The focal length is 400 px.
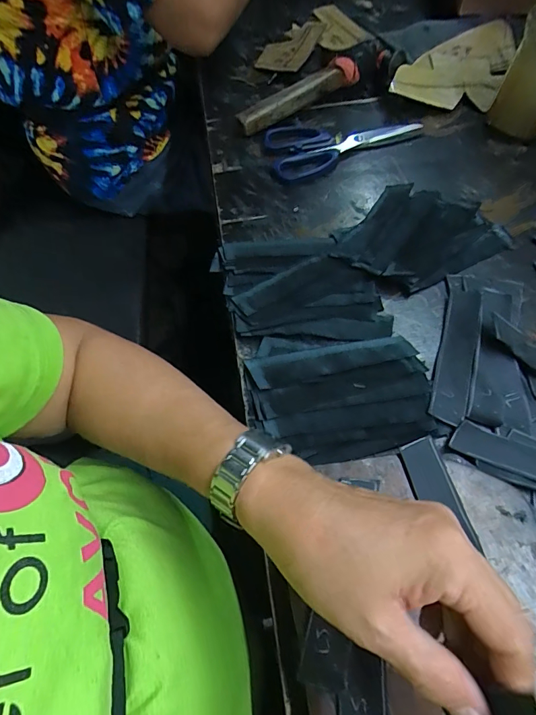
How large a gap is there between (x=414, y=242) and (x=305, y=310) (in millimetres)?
131

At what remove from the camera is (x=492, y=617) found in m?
0.16

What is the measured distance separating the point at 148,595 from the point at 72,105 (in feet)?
2.26

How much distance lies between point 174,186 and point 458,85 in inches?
16.97

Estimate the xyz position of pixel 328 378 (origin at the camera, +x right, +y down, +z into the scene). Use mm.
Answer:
(50, 17, 326)

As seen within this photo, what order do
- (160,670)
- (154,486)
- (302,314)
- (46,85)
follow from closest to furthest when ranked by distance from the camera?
(160,670) → (154,486) → (302,314) → (46,85)

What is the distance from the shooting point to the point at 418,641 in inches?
6.63

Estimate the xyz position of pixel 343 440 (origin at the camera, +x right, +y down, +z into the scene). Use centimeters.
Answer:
(5.8, 6.4, 30.7)

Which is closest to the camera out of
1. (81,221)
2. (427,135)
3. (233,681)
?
(233,681)

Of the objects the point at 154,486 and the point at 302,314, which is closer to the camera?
the point at 154,486

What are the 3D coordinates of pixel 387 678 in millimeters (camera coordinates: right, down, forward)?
(69, 186, 231)

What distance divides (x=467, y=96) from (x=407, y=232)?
0.774 feet

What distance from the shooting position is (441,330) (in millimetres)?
355

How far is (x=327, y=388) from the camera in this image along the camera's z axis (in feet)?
1.06

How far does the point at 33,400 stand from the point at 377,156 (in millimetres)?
431

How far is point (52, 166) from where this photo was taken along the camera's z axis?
0.72 m

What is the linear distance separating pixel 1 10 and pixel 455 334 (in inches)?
28.34

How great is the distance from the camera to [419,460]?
0.28m

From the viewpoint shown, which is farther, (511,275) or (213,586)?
(511,275)

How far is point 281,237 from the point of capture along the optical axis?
413mm

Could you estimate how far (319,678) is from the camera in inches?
9.01

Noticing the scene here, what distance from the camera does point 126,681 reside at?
0.22 m

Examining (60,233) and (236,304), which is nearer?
(236,304)
